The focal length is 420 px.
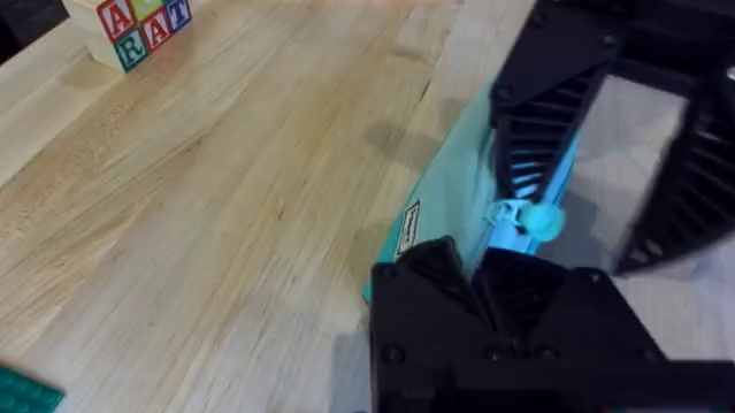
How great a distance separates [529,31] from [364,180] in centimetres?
15.7

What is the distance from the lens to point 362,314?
0.833ft

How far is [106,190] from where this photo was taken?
0.282m

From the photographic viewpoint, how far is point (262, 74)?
36.1cm

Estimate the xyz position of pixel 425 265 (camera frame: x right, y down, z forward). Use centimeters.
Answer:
(2.3, 2.3, 16.7)

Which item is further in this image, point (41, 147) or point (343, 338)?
point (41, 147)

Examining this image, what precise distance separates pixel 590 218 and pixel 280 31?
1.030 ft

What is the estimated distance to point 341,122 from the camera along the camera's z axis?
1.114 feet

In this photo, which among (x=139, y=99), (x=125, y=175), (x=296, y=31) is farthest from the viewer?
(x=296, y=31)

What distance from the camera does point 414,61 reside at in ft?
1.287

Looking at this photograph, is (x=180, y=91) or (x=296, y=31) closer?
(x=180, y=91)

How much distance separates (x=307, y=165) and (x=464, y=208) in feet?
0.505

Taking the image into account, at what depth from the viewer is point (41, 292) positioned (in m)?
0.241

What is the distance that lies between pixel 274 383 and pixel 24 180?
219 mm

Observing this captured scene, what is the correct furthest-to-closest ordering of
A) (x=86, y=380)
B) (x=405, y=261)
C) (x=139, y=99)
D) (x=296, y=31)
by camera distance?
1. (x=296, y=31)
2. (x=139, y=99)
3. (x=86, y=380)
4. (x=405, y=261)

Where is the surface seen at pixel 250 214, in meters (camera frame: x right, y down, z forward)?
(-0.080, 0.005, 0.284)

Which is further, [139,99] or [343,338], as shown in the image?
[139,99]

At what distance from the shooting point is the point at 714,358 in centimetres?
26.3

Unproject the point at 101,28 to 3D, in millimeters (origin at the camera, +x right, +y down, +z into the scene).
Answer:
(-194, -130, 305)

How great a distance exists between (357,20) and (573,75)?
0.959 feet

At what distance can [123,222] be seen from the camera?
0.887 ft

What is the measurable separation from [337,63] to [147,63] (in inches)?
6.32

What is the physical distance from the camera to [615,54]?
172mm
